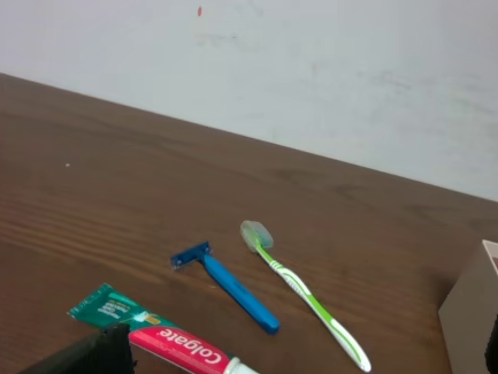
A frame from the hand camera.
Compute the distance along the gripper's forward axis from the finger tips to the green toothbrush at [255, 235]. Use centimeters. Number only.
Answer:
26.2
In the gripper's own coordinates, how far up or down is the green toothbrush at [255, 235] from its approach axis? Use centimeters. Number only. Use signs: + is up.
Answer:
-12.2
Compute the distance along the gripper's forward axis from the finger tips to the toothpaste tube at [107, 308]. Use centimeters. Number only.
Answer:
14.2
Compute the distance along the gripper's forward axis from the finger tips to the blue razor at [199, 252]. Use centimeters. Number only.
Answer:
22.2
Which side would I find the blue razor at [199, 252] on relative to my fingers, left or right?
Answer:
left
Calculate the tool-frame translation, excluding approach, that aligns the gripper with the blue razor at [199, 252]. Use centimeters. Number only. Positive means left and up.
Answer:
(9.6, -11.7)
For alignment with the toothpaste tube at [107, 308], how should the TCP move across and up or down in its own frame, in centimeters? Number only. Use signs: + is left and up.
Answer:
(14.4, -11.5)
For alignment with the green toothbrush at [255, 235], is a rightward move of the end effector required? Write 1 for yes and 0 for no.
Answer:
0
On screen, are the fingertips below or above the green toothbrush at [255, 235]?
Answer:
below
